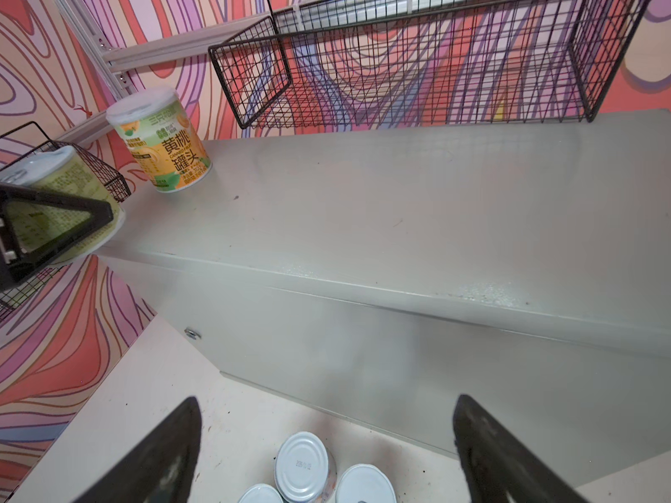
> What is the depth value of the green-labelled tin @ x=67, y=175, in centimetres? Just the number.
22.2
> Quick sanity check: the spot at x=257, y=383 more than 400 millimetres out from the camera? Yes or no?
Yes
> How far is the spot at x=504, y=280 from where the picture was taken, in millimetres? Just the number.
168
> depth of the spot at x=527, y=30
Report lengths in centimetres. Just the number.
35.4
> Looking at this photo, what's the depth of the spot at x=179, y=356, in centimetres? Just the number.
59.6
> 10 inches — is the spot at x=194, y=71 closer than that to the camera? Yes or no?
No
